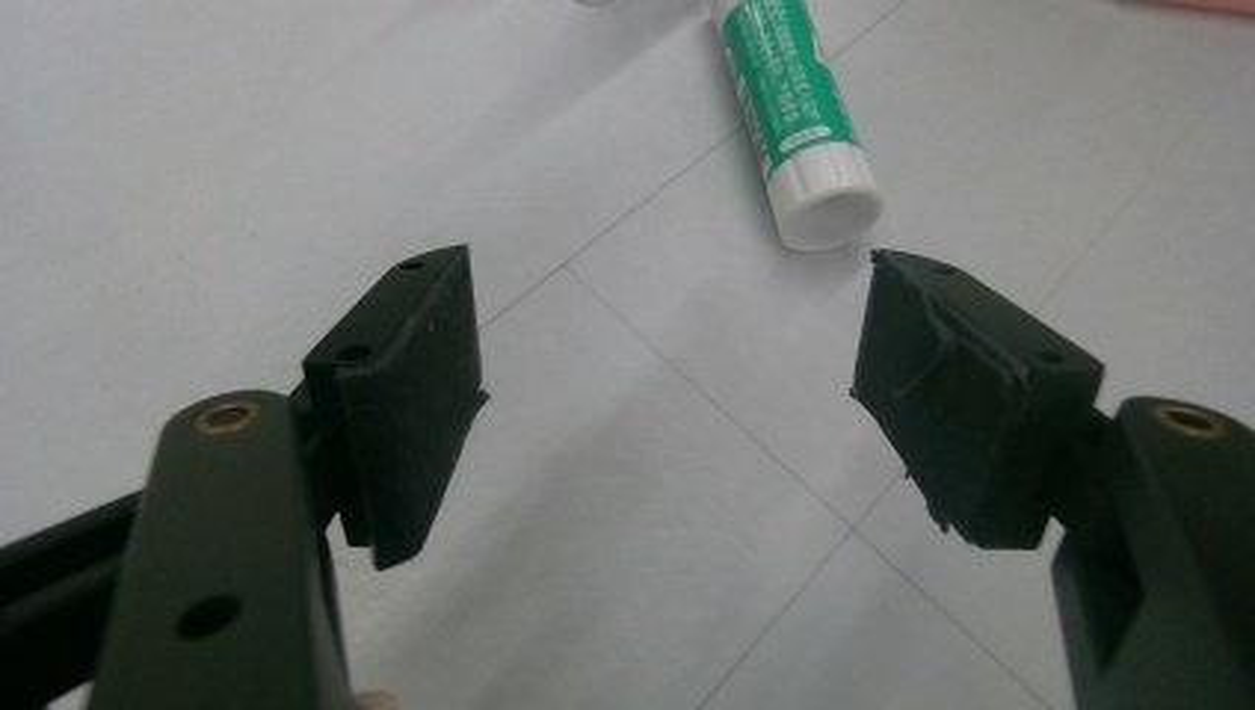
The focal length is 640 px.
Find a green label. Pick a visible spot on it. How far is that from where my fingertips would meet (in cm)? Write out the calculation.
Where the fingertips would meet: pixel (655, 327), depth ≈ 10.8 cm
Green label: pixel (785, 87), depth ≈ 16.1 cm
Forward = object depth - fingertip depth = 16.1 - 10.8 = 5.3 cm
Right of the fingertips ≈ 3.5 cm
Down from the fingertips ≈ -6.3 cm
Straight-line distance = √(forward² + right² + down²) = √(5.3² + 3.5² + (-6.3)²) = 8.9 cm
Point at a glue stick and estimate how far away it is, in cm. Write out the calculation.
Position in the image: (824, 199)
Edge pixels: (750, 131), (840, 102)
Apparent span = √((840 - 750)² + (131 - 102)²) = 95 px
True span ≈ 2.3 cm
Distance = focal length × true span / apparent span = 640 × 2.3 / 95 = 15.5 cm
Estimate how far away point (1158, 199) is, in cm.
17.6
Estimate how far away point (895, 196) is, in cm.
17.5
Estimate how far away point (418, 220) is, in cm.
17.2
